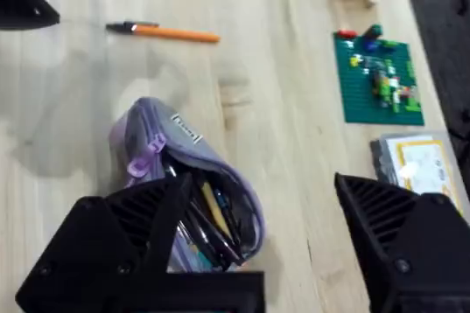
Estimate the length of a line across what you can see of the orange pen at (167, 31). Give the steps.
True size ≈ 14.6 cm
Opposite edges: (106, 25), (219, 37)
Apparent size = √((219 - 106)² + (37 - 25)²) = 114 px
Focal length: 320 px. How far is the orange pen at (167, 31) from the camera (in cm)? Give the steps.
Distance from the camera = focal length × true size / apparent size = 320 × 14.6 / 114 = 41.0 cm
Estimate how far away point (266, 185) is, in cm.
43.0
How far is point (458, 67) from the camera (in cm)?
194.1
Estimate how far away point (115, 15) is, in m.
0.42
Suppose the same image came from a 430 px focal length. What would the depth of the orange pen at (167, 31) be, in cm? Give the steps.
Distance from the camera = focal length × true size / apparent size = 430 × 14.6 / 114 = 55.1 cm
